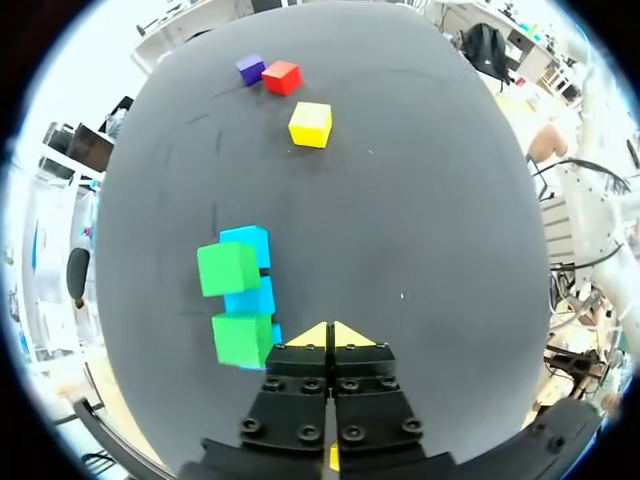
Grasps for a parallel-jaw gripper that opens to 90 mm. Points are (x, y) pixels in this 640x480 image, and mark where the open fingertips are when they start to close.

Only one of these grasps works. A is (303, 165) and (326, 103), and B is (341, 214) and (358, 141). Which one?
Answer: A

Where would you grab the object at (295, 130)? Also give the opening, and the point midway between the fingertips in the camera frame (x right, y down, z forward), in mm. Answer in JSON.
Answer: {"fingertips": [[286, 127], [341, 134]], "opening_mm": 54, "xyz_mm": [-16, -106, 176]}

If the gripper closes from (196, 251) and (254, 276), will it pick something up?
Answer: No

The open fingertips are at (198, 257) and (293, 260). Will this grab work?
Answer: Yes

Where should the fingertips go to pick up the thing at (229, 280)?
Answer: [[200, 284], [293, 258]]

